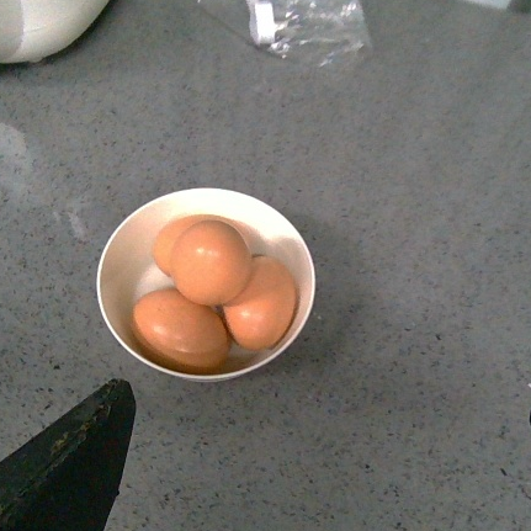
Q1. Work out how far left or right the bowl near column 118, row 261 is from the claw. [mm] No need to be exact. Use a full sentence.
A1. To be in line with the bowl near column 118, row 261, the fingertips should slide 103 mm to the left.

